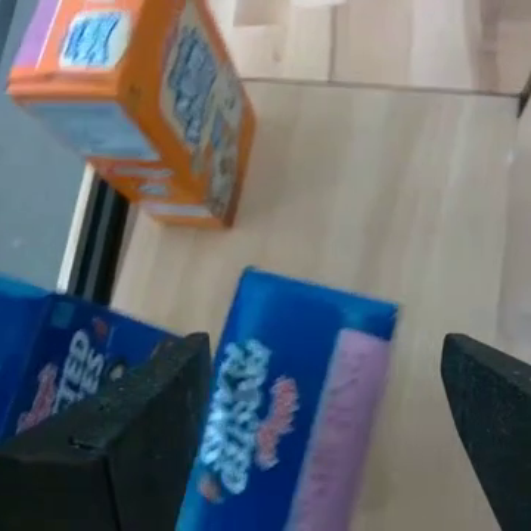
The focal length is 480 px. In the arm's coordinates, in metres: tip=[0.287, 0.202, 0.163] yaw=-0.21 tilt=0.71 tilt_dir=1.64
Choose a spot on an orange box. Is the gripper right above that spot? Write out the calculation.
Orange box: at (124, 75)
Spot straight below the gripper: (369, 394)
Error right in the picture ≈ -0.060 m
Error up in the picture ≈ 0.088 m
Picture right, in the arm's axes = (cos(yaw), sin(yaw)) = (cos(-0.21), sin(-0.21)) = (0.978, -0.208)
Picture up, in the arm's axes = (-sin(yaw), cos(yaw)) = (0.208, 0.978)
Move = error right · picture right + error up · picture up = -0.060 · (0.978, -0.208) + 0.088 · (0.208, 0.978) = (-0.040, 0.099) m
Target = tip + move = (0.287, 0.202) + (-0.040, 0.099) = (0.247, 0.301) m
Length of the move = √((-0.040)² + 0.099²) = 0.107 m
Lined up (within 0.02 m)? 0.107 ≥ 0.02, so no
